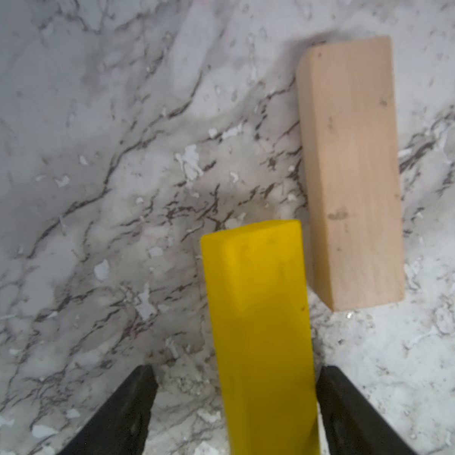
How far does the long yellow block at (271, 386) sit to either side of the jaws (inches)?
0.4 in to the right.
